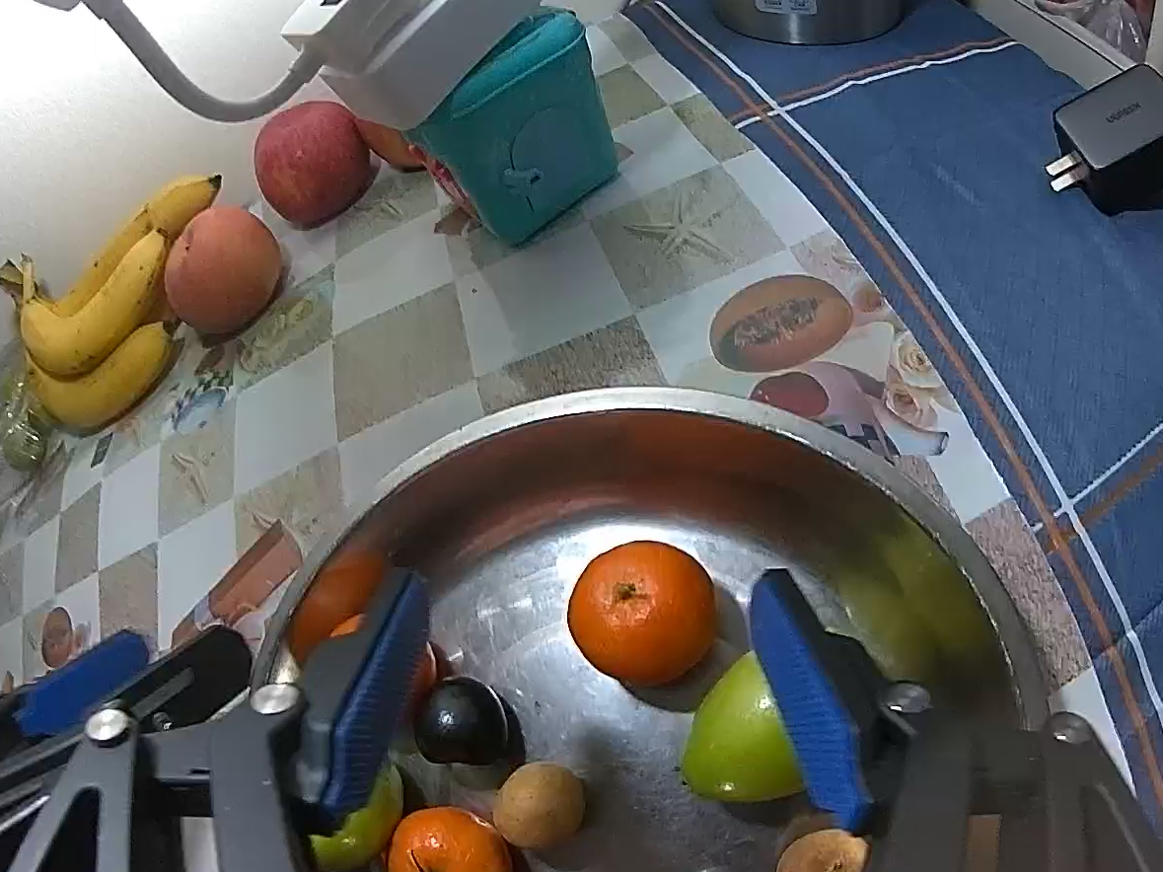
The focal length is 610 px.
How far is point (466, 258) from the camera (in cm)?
27.1
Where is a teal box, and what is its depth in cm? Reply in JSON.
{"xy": [530, 141], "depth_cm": 22.4}
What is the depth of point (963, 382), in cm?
17.5
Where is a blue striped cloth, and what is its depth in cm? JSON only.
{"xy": [1033, 259], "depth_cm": 18.6}
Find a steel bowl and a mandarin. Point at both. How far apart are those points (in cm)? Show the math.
Steel bowl: pixel (549, 437), depth ≈ 18.2 cm
Mandarin: pixel (643, 612), depth ≈ 14.5 cm
Gap across the image ≈ 4.9 cm
Depth gap = 18.2 − 14.5 = 3.7 cm
Distance = √(gap across the image² + depth gap²) = √(4.9² + 3.7²) = 6.1 cm
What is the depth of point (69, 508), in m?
0.298
